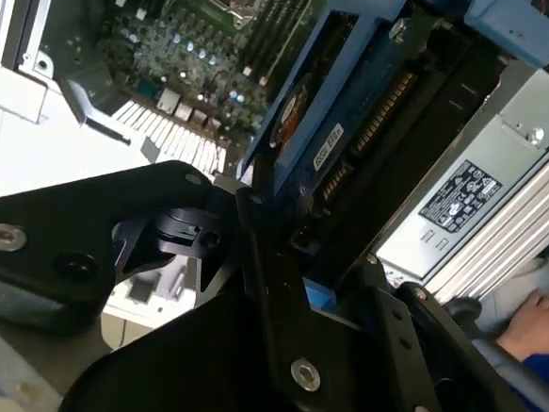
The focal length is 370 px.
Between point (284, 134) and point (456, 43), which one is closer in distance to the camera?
point (456, 43)

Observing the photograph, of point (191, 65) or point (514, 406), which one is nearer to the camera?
point (514, 406)

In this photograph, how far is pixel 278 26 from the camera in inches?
15.62

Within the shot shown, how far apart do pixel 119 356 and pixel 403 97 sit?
87mm

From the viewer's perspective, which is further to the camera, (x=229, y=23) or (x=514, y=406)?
(x=229, y=23)

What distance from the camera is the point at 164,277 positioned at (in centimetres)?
57.5

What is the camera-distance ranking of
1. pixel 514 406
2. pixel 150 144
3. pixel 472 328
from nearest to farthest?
pixel 514 406
pixel 150 144
pixel 472 328

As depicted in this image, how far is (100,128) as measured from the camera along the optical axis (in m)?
0.307

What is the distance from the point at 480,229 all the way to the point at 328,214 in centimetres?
31.4

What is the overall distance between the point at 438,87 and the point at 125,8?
1.268 feet

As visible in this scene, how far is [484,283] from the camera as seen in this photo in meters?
0.629

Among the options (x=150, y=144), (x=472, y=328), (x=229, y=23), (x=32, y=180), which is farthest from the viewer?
(x=472, y=328)

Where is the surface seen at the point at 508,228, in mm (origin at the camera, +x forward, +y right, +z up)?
(366, 235, -23)

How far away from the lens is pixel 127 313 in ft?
2.046

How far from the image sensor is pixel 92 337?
0.068 metres

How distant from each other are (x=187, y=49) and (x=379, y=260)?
0.353 m

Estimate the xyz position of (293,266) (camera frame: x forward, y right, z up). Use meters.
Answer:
(0.094, 0.005, -0.015)

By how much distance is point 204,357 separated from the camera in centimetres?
6.9

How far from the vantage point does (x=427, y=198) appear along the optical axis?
1.122 ft

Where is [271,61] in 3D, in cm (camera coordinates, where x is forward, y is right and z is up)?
(41.4, -0.3, 15.9)

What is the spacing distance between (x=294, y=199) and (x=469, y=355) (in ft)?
0.218

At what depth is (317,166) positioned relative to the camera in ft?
0.383
